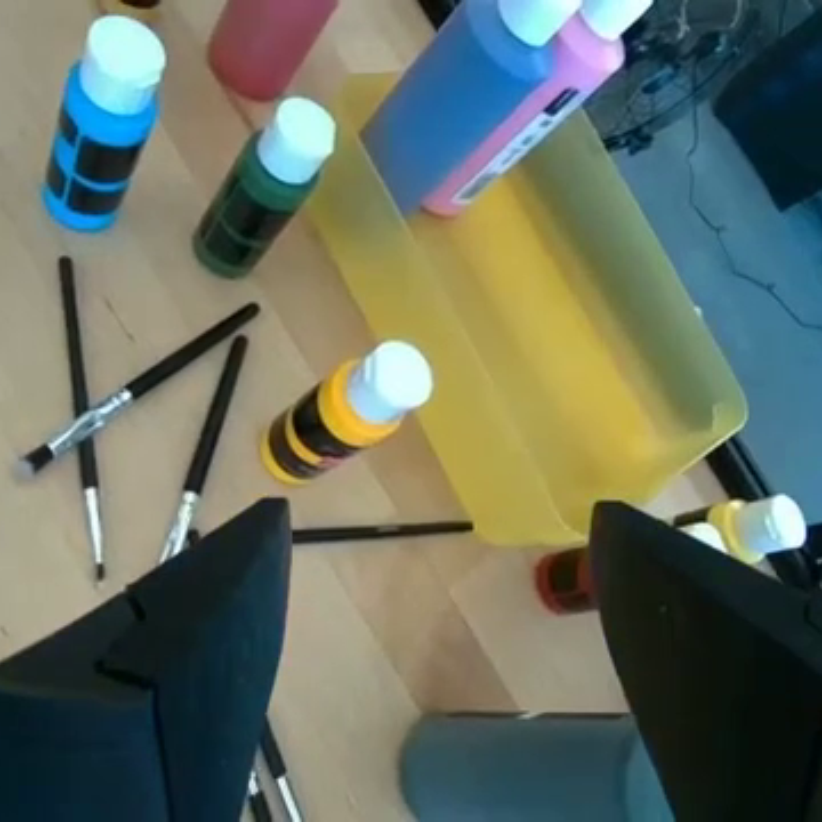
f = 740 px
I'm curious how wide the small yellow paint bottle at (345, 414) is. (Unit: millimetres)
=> About 32 mm
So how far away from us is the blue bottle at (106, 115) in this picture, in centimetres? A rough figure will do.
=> About 27 cm
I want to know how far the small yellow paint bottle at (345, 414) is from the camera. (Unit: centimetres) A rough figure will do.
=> About 29 cm
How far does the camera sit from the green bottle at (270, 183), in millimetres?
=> About 306 mm
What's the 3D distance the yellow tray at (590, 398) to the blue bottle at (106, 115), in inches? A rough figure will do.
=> About 13 in
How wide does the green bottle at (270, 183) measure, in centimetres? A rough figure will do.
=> About 3 cm
